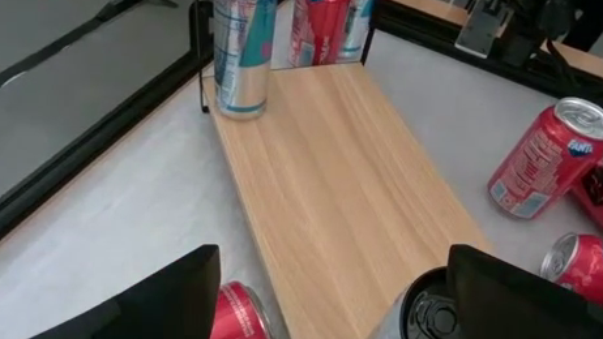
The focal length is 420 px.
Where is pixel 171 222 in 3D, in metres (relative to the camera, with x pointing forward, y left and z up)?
(0.389, 0.121, -0.049)

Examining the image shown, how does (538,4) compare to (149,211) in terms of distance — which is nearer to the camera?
(149,211)

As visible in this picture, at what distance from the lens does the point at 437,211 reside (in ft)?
1.276

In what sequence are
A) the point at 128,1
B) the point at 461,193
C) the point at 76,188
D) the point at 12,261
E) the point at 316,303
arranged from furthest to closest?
1. the point at 128,1
2. the point at 461,193
3. the point at 76,188
4. the point at 12,261
5. the point at 316,303

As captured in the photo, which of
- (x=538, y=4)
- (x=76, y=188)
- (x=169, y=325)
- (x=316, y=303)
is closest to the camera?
(x=169, y=325)

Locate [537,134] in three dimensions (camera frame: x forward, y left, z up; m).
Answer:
(0.397, -0.219, 0.032)

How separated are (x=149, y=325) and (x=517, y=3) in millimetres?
689

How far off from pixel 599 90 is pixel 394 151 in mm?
384

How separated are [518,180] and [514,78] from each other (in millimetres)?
274

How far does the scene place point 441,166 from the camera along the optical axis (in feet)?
1.618

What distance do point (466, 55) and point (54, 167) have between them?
56.7cm

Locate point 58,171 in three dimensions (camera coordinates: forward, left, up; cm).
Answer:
(39.2, 23.0, -0.2)

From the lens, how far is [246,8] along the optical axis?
0.339m

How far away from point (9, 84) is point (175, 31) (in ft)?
2.538

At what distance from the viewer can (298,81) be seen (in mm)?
487

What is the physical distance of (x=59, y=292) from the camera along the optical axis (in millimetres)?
330

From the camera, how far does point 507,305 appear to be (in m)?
0.080

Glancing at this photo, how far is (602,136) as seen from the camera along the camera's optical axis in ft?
1.215

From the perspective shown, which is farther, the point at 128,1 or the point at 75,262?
the point at 128,1

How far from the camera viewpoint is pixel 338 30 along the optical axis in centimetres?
52.6

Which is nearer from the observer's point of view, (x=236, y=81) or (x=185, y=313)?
(x=185, y=313)

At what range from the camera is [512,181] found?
43.3cm

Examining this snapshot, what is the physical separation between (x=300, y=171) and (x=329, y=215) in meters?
0.055
